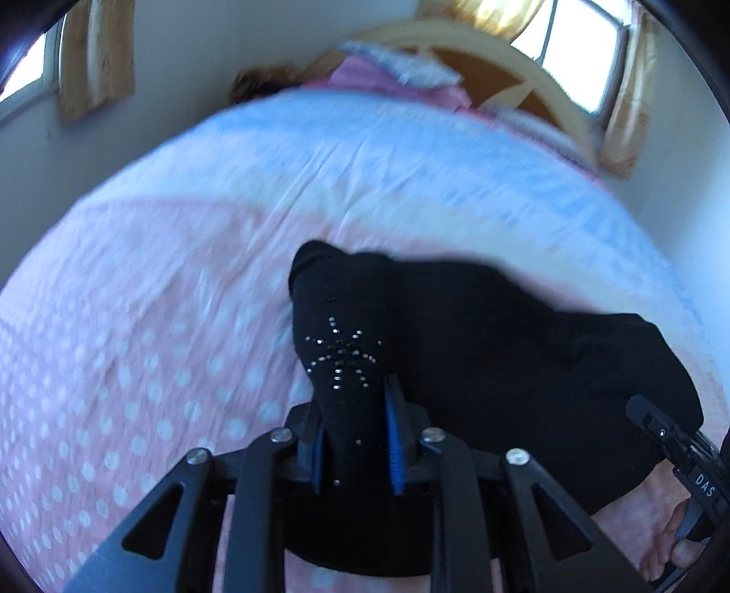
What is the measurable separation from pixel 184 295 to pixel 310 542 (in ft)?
0.509

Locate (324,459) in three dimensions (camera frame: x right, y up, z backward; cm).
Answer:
(-1.0, -4.4, -7.5)

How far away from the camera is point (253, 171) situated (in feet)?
0.894

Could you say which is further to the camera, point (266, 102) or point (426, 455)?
point (266, 102)

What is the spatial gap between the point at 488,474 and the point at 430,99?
1.205 metres

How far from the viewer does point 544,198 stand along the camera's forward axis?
39.8 cm

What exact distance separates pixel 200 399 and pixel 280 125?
473 mm

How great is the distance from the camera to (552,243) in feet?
0.902

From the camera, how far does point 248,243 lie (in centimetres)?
19.6

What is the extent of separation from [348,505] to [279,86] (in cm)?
151.4

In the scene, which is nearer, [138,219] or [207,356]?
[207,356]

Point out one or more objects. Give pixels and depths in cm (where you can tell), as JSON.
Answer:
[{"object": "black pants", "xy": [478, 328]}, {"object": "bed cover", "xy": [137, 328], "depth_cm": 13.1}]

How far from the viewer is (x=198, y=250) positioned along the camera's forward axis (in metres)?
0.182

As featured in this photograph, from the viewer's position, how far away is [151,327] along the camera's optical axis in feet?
0.442

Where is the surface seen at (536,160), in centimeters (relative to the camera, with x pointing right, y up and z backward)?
(55.7, 46.7, -63.6)

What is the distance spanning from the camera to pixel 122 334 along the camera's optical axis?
0.413 feet

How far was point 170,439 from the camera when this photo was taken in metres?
0.101

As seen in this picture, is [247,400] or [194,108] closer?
[247,400]
